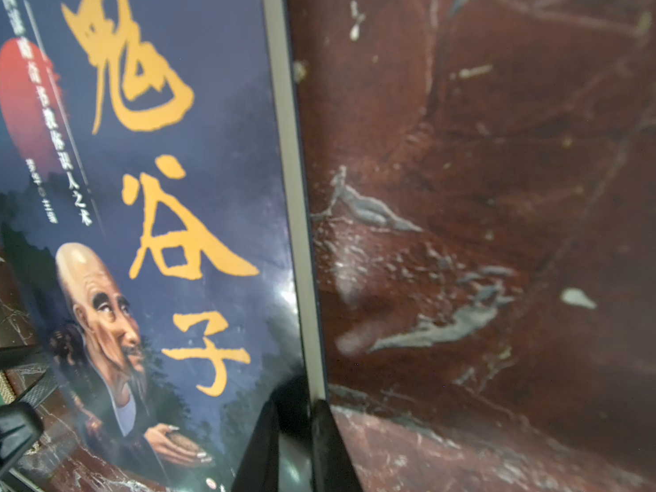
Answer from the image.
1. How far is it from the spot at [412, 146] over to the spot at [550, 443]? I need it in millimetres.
My estimate is 77 millimetres.
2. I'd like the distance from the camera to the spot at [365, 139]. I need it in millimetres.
That's 70 millimetres.
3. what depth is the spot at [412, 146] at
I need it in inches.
Estimated at 2.6 inches.
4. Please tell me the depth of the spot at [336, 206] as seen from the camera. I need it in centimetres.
It's about 7.8 centimetres away.
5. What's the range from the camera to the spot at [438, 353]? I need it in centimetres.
About 8.3 centimetres.
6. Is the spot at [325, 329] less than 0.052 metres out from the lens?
Nope.
